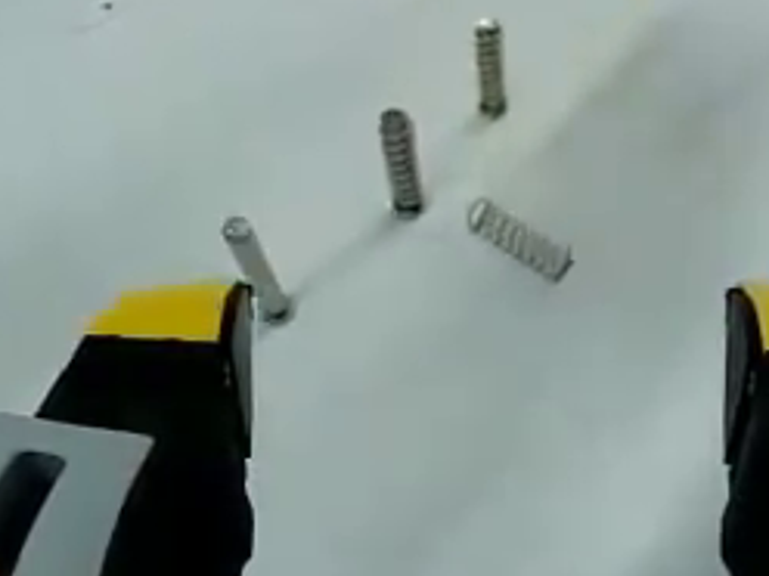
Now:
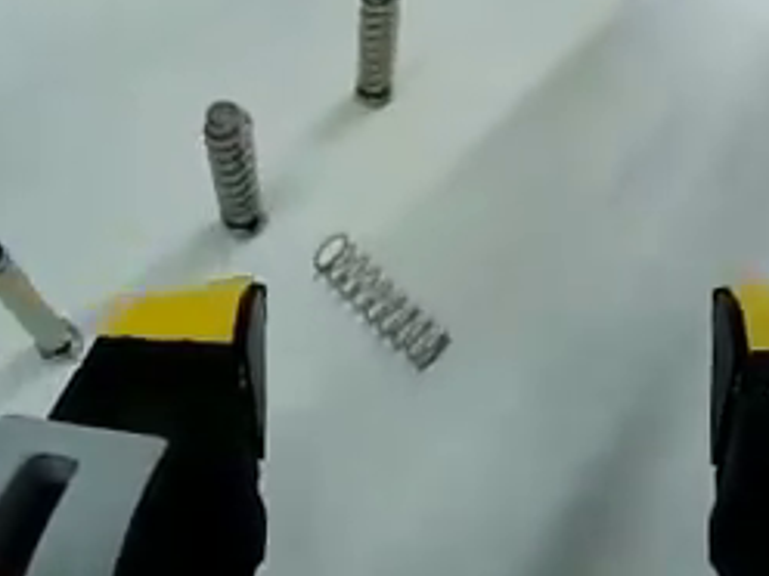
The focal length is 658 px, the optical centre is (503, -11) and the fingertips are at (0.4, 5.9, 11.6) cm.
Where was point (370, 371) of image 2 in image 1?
[517, 288]
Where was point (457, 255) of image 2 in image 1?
[572, 202]
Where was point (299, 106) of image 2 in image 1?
[438, 120]
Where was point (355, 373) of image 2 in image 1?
[505, 291]
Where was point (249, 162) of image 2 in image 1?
[413, 155]
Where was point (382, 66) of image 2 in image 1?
[496, 80]
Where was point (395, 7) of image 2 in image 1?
[499, 36]
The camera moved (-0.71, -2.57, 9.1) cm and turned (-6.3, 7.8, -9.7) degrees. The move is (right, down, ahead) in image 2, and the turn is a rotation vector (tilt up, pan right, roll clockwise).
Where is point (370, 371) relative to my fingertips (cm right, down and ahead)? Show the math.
In image 1: (517, 288)
Lens distortion: too large to triangulate
Depth by eye ~ 17.9 cm
Right of the camera ~ -4.2 cm
Down from the camera ~ 12.0 cm
From the fingertips = (right, down, depth) - fingertips = (-4.2, 12.0, 17.9) - (0.4, 5.9, 11.6) = (-4.6, 6.1, 6.3) cm
Would the fingertips close on that exact spot? no
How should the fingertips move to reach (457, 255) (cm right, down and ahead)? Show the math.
In image 1: (572, 202)
Lens distortion: large, but it mostly cancels out here
Without the rotation = (572, 202) rotated by (6.3, -7.8, 9.7) degrees = (452, 125)
Parallax in y = 125 - 255 = -130 px
Pixels from centre = 125 - (-11) = 136 px
Depth = (focal length * move down - pixels from centre * move ahead) / parallax = (658 * (-2.57) - 136 * 9.1) / (-130) = (-1691.06 - 1237.6) / (-130) = -2928.66 / (-130) = 22.5 cm
Right of the camera ~ -1.7 cm
Down from the camera ~ 9.7 cm
From the fingertips = (right, down, depth) - fingertips = (-1.7, 9.7, 22.5) - (0.4, 5.9, 11.6) = (-2.1, 3.8, 10.9) cm
Would the fingertips close on that exact spot? no
